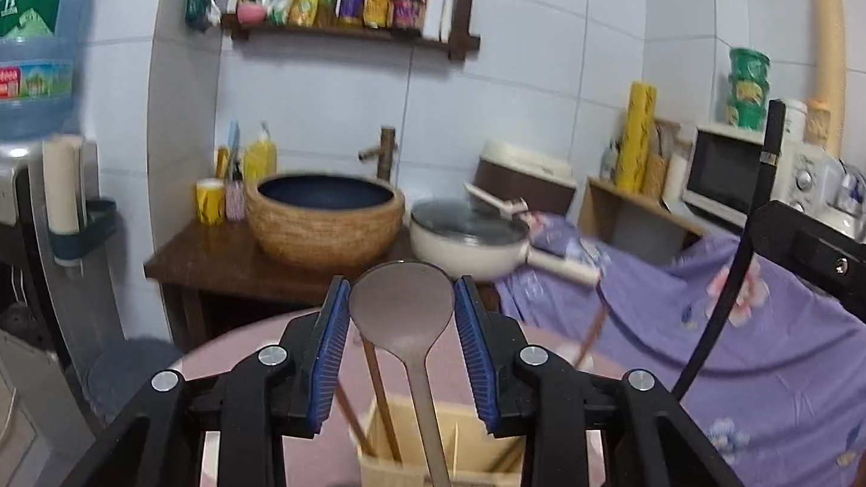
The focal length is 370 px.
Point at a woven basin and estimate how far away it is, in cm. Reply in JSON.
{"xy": [326, 216], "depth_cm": 71.6}
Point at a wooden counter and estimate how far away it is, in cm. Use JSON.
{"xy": [209, 258], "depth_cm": 75.4}
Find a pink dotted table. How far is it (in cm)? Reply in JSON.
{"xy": [307, 465], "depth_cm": 31.9}
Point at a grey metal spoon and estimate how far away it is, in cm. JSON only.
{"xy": [404, 312], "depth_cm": 12.6}
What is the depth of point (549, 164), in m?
0.996
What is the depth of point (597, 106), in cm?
117.9
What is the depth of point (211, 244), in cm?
82.1
